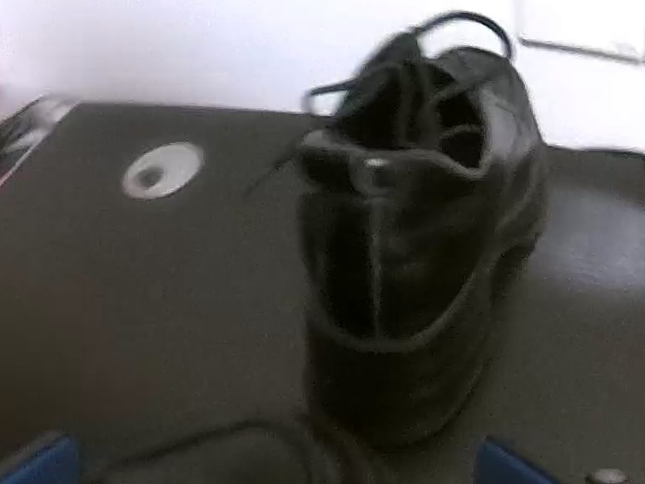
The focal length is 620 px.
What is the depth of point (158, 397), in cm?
31.9
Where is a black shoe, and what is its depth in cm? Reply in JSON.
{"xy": [424, 202], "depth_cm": 20.6}
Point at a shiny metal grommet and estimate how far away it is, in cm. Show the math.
Pixel: (160, 171)
Edges: (123, 190), (201, 151)
Span in the image = √((201 − 123)² + (190 − 151)²) = 87 px
Physical span ≈ 6.5 cm
Distance = focal length × physical span ÷ span in the image = 620 × 6.5 ÷ 87 = 46.3 cm
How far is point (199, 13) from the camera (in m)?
0.440
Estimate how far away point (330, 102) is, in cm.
44.5
